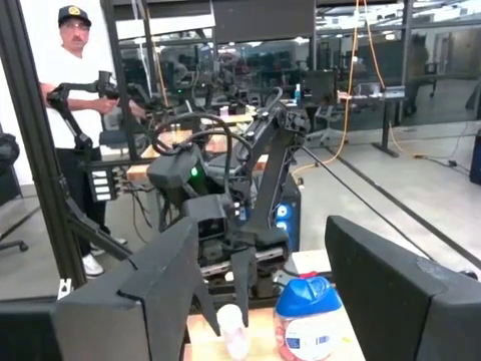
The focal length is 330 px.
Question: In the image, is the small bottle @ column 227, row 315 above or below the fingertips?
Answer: Below

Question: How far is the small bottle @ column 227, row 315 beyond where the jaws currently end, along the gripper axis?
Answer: 16.4 cm

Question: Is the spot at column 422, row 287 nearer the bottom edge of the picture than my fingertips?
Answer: Yes

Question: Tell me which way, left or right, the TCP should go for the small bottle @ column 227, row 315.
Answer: Left

